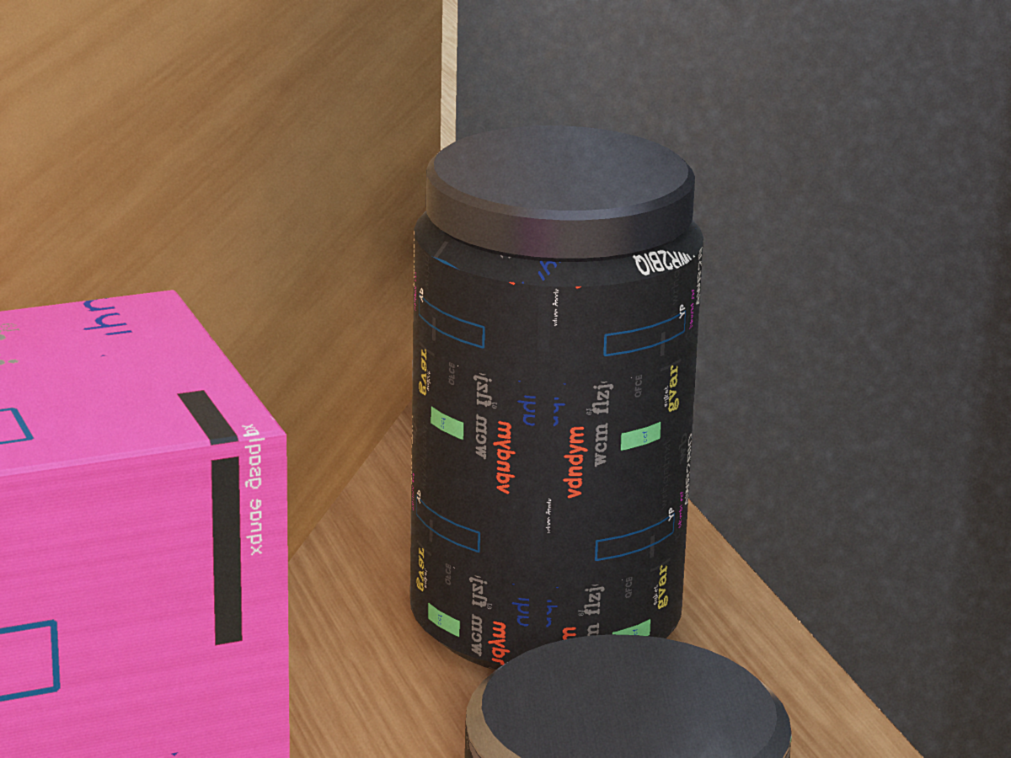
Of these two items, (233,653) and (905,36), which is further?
(905,36)

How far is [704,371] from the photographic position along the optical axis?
1.109 meters

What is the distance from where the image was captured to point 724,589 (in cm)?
84.0

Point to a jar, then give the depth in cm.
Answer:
[552, 389], 74.5 cm

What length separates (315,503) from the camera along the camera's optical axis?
870mm

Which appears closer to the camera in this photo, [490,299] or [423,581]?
[490,299]

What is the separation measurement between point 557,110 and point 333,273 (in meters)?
0.403

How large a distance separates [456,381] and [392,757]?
0.106 m

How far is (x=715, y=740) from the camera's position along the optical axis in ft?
2.270

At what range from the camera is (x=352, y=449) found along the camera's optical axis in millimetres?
903

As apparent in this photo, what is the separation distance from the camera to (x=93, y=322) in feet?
1.713

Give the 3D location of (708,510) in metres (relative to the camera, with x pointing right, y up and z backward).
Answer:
(0.084, -0.055, -1.122)

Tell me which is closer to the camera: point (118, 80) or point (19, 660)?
point (19, 660)

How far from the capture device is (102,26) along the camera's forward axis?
0.652 m

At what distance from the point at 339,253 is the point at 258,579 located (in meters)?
0.380

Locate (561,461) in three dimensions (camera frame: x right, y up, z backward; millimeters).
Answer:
(16, -23, -754)

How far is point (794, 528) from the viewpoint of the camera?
40.98 inches

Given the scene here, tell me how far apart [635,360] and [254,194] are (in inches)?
4.75
